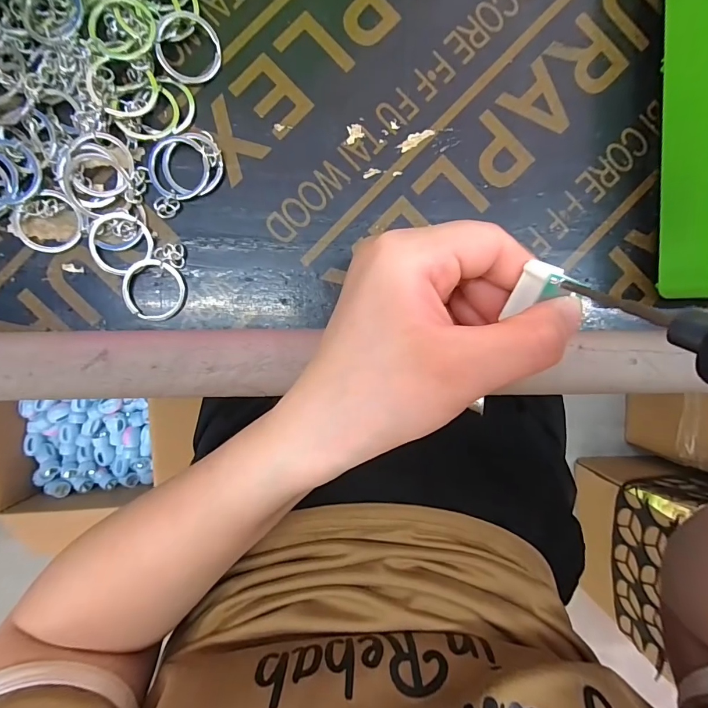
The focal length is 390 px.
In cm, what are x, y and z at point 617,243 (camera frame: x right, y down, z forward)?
(13.9, -5.9, 20.5)

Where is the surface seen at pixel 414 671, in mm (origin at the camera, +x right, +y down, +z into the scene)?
(30, 156, 197)

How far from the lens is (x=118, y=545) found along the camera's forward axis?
0.686 ft

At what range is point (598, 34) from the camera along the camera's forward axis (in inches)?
7.67

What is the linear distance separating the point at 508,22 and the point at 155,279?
0.728 ft

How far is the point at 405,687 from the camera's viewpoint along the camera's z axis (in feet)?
0.62

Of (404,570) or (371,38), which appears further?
(404,570)

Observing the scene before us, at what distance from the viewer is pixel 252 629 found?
23.1cm

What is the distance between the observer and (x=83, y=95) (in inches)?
6.95

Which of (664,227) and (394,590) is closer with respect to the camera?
(664,227)

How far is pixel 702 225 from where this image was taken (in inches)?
6.76

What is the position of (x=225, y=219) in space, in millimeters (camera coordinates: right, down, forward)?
(-65, -69, 194)

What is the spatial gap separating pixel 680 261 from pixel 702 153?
0.05m

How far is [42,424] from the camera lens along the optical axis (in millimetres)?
778

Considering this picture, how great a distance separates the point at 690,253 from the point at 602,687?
0.684 ft

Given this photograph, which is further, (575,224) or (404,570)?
(404,570)

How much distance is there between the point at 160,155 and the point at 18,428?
851mm

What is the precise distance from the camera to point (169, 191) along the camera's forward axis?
188mm

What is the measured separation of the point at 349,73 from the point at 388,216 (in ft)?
0.24

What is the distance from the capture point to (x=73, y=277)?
191mm

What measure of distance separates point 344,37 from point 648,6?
0.16 m
